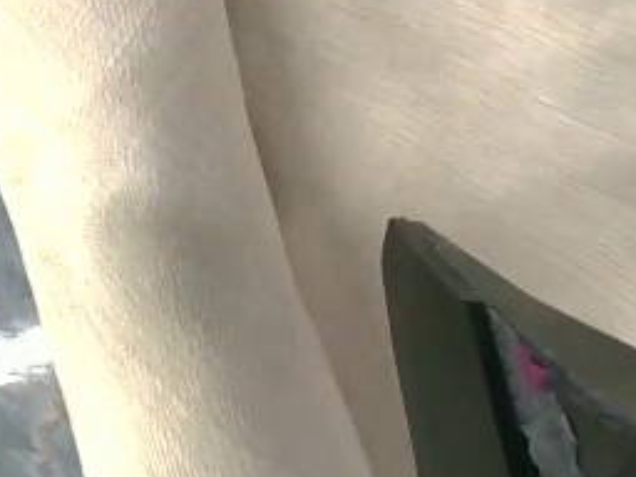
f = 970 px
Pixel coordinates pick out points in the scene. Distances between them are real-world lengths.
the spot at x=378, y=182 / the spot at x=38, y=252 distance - 6.5 cm
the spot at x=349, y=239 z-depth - 19.6 cm
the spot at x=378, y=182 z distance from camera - 18.8 cm
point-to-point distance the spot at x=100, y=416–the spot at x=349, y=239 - 5.8 cm
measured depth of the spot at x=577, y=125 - 16.9 cm
